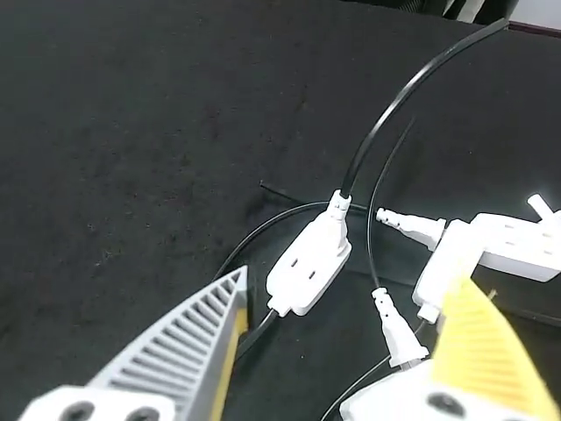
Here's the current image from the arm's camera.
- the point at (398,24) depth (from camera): 14.4 inches
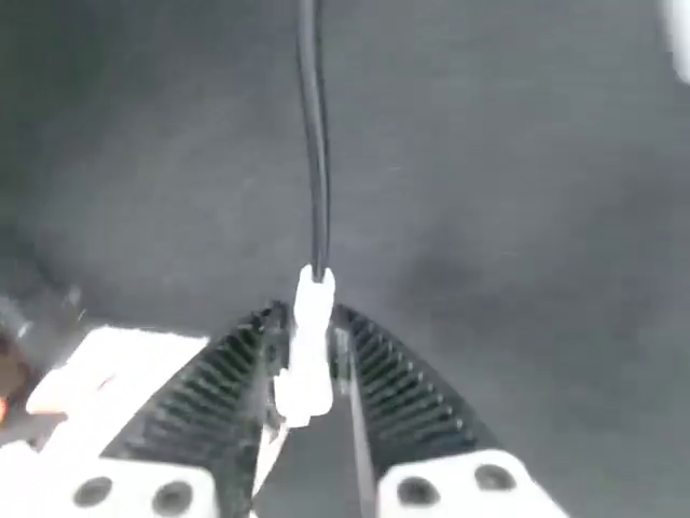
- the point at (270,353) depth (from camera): 4.5 inches
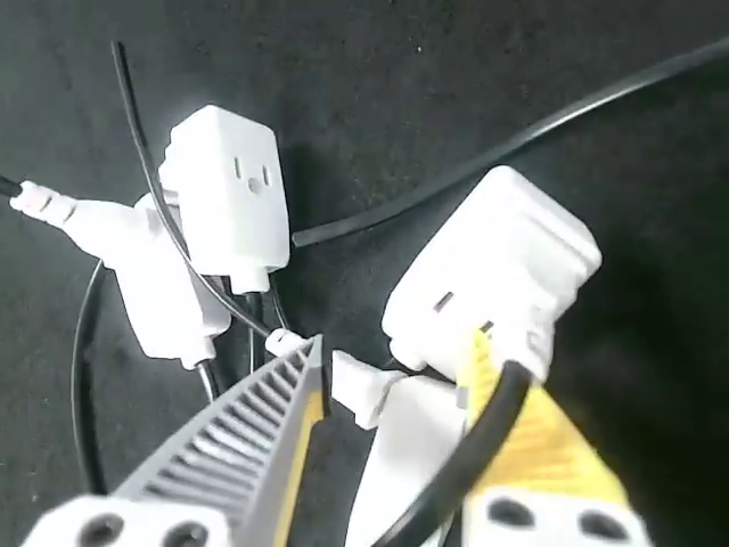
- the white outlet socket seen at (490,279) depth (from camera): 4.5 inches
